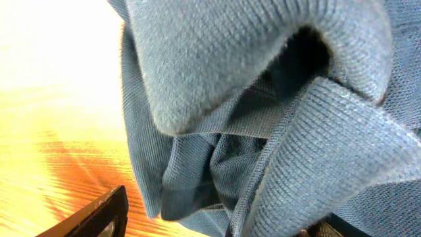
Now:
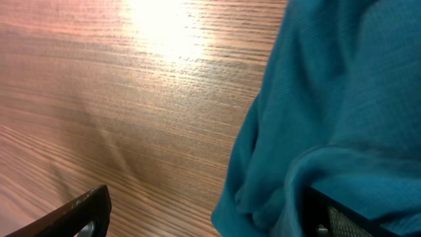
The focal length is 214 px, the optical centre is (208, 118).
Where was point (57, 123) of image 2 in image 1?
[42, 157]
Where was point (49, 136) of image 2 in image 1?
[39, 170]
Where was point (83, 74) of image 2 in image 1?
[51, 110]
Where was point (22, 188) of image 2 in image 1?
[28, 223]
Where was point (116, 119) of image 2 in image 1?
[81, 141]
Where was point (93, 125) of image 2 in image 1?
[67, 151]
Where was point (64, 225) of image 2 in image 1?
on the gripper
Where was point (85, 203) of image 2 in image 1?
on the gripper
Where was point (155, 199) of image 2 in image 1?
hidden
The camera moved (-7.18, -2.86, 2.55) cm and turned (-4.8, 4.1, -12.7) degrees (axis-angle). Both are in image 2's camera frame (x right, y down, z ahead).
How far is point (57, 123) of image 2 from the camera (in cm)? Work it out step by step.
Match in image 1: (42, 157)
Lens distortion: small
Without the rotation = (42, 157) rotated by (4.8, -4.1, 12.7) degrees = (14, 100)
Shift in x = 14 - 57 = -43 px
Pixels from centre = 14 - 208 = -194 px
Depth = (focal length × move right - pixels from centre × move ahead) / shift = (214 × (-7.18) - (-194) × 2.55) / (-43) = (-1536.52 - (-494.7)) / (-43) = -1041.82 / (-43) = 24.2 cm
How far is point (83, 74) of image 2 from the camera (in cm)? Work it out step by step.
Match in image 1: (51, 110)
Lens distortion: small
Without the rotation = (51, 110) rotated by (4.8, -4.1, 12.7) degrees = (32, 52)
Shift in x = 32 - 83 = -51 px
Pixels from centre = 32 - 208 = -176 px
Depth = (focal length × move right - pixels from centre × move ahead) / shift = (214 × (-7.18) - (-176) × 2.55) / (-51) = (-1536.52 - (-448.8)) / (-51) = -1087.72 / (-51) = 21.3 cm
